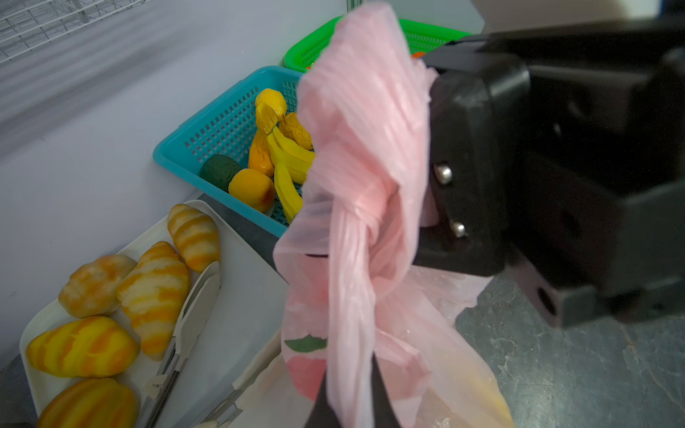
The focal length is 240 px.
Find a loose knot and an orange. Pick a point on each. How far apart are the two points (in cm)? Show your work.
Loose knot: at (365, 207), depth ≈ 6.2 cm
Orange: at (252, 188), depth ≈ 35.3 cm
Offset in the image plane ≈ 14.6 cm
Depth offset = 35.3 − 6.2 = 29.1 cm
Distance = √(offset in the image plane² + depth offset²) = √(14.6² + 29.1²) = 32.6 cm
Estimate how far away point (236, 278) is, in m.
0.34
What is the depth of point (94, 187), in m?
0.34
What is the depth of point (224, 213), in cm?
40.7
